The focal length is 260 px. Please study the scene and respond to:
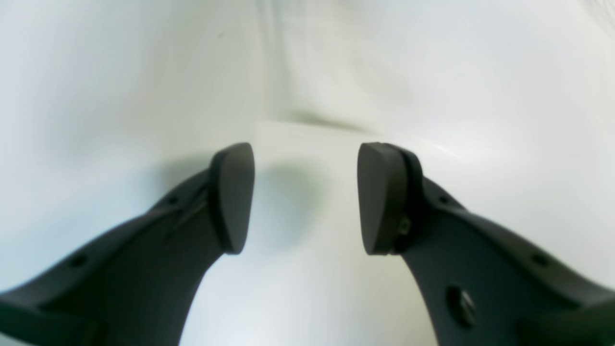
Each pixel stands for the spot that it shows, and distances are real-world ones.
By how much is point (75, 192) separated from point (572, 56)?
0.976 feet

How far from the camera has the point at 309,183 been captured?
0.441 ft

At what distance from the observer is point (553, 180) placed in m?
0.165

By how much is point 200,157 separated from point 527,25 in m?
0.213

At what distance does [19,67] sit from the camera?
0.113 m

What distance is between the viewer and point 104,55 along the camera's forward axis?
0.390 feet

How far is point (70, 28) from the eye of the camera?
0.117 metres

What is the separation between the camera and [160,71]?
0.123m

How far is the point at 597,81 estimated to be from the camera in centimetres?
17.4

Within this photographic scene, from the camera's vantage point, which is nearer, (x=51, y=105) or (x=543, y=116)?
(x=51, y=105)

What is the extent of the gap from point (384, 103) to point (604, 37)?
17.5cm

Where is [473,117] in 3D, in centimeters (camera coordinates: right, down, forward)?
(9.5, -3.5, 15.4)

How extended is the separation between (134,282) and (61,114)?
0.105 meters

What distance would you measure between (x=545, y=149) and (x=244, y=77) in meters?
0.188

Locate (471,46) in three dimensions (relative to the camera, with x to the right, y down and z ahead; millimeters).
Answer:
(95, -78, 156)

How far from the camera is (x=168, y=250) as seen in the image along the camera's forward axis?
0.228ft

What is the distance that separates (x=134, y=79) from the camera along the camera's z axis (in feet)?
0.397

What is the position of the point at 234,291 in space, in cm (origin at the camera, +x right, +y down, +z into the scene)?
(-3.8, 5.6, 12.6)

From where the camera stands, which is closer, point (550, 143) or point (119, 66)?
point (119, 66)

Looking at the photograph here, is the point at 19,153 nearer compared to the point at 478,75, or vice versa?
the point at 19,153

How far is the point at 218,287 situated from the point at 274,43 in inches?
4.88
